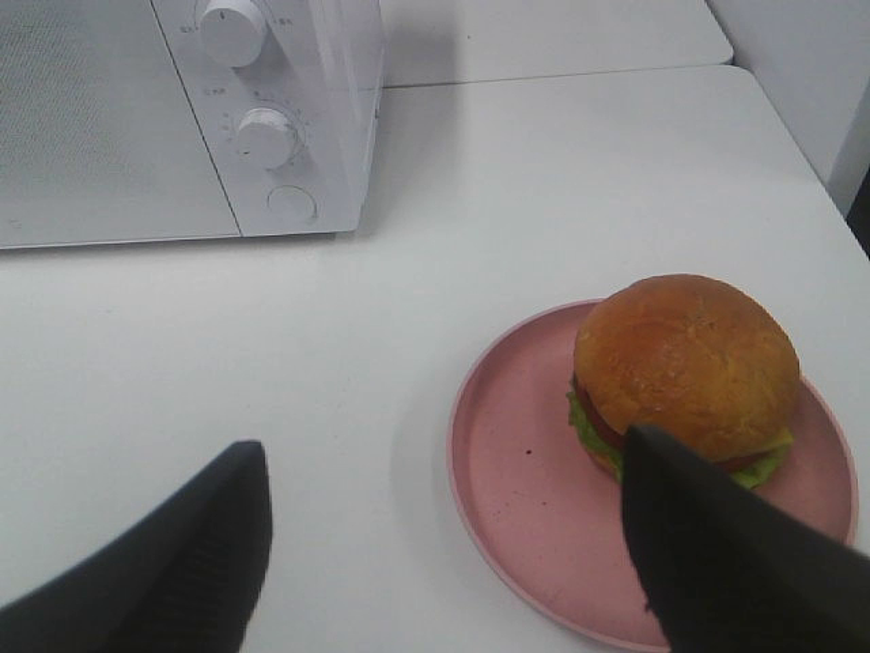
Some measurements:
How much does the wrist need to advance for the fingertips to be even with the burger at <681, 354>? ~184 millimetres
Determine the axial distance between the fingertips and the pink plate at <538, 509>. ~204 millimetres
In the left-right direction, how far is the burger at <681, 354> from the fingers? 118 millimetres to the right
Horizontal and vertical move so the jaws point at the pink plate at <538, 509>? 60 millimetres to the right / 166 millimetres down
